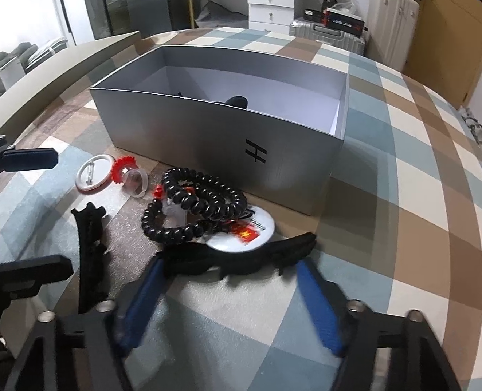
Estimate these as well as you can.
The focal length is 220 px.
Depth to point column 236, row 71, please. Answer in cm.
approx. 18.0 cm
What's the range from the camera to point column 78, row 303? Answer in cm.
approx. 10.2 cm
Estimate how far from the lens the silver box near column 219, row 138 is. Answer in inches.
approx. 4.7 in
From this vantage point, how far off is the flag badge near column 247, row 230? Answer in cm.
approx. 12.2 cm
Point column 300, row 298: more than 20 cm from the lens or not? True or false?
false
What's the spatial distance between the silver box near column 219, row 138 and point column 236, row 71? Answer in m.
approx. 0.101 m
